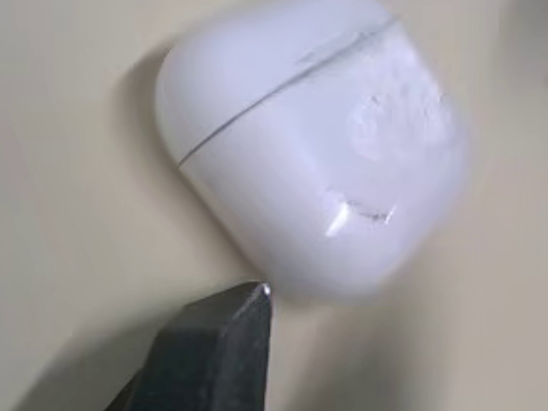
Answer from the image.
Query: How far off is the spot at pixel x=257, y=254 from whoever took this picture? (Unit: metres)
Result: Its depth is about 0.104 m.
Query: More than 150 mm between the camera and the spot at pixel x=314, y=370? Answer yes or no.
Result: No.
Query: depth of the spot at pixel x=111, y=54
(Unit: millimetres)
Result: Its depth is about 113 mm.
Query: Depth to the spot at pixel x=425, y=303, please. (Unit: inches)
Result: Roughly 5.1 in.
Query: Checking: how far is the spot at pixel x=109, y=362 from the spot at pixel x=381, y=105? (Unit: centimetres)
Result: My estimate is 5.4 cm.
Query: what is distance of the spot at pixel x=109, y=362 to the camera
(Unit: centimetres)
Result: Close to 9.4 cm.
